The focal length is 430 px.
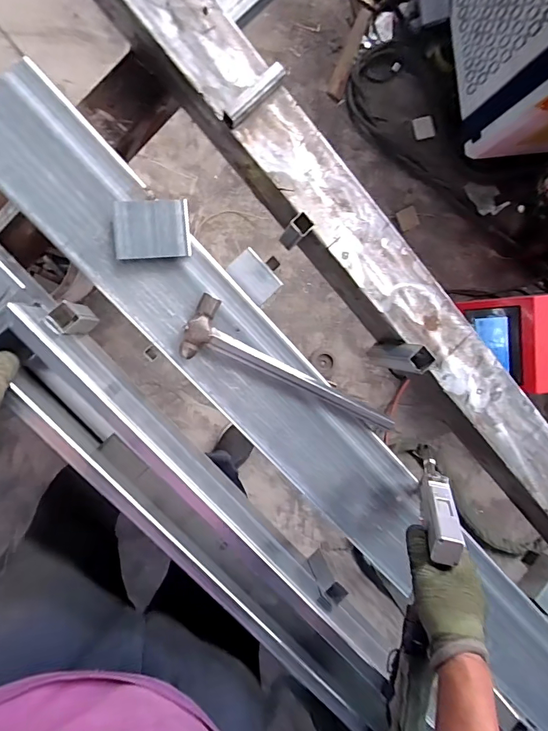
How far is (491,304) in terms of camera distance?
1.165m

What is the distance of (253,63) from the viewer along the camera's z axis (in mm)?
576

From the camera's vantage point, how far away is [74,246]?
583 mm

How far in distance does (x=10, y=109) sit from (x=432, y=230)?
117.2 centimetres

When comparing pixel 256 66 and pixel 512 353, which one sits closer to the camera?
pixel 256 66

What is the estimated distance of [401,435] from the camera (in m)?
1.428

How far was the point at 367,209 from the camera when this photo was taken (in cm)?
60.7

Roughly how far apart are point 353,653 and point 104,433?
1.410 feet

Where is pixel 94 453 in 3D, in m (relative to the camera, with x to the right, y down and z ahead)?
(-0.228, 0.111, 0.541)

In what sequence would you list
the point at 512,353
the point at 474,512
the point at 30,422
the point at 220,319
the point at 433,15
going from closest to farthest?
the point at 30,422 < the point at 220,319 < the point at 512,353 < the point at 433,15 < the point at 474,512

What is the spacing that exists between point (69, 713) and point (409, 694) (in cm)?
39.0

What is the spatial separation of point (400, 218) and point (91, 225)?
40.85 inches

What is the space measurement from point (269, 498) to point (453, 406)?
861 mm

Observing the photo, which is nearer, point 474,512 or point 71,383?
point 71,383

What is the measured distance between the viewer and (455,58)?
1241mm

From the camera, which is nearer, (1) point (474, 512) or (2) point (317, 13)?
(2) point (317, 13)

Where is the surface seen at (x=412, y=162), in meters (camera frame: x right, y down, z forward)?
(0.437, -0.643, 1.347)

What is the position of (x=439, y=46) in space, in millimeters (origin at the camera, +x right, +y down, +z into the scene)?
(503, -969, 1293)

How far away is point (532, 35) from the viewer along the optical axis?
3.200 feet

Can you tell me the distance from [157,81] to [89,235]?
0.916 ft

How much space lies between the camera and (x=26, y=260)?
651mm

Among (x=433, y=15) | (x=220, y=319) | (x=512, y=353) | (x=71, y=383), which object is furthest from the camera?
(x=433, y=15)

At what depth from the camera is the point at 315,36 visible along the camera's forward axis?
1.275 m
